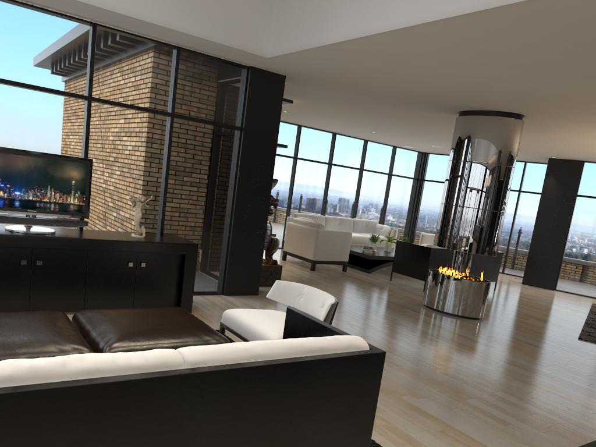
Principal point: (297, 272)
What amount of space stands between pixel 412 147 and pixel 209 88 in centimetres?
791

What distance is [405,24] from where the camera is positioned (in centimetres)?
384

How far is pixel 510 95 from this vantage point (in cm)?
560

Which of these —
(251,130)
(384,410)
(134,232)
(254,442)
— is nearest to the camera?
(254,442)

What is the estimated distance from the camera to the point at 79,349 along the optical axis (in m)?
2.80

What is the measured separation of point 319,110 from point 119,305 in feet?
17.1

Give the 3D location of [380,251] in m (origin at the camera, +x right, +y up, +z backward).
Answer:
(1.71, 0.45, -10.65)

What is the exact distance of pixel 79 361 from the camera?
68.8 inches

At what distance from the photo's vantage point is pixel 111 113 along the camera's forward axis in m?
5.27

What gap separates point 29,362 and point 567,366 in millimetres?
5261

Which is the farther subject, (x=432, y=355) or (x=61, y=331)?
(x=432, y=355)

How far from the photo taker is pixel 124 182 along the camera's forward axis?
216 inches

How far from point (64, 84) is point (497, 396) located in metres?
4.88

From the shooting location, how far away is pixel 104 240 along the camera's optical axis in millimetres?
4737

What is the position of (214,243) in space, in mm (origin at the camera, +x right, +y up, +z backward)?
(-1018, 355, -6260)

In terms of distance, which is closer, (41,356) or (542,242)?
(41,356)

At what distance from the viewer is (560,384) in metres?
4.76

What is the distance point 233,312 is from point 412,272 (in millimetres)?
5390

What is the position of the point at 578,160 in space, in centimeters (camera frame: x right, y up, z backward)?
(575, 230, -1052)

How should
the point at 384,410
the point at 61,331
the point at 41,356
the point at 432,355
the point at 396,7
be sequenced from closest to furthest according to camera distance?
the point at 41,356, the point at 61,331, the point at 384,410, the point at 396,7, the point at 432,355

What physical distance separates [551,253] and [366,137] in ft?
15.6

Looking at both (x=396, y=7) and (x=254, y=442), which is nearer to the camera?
(x=254, y=442)

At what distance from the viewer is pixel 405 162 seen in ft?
43.6
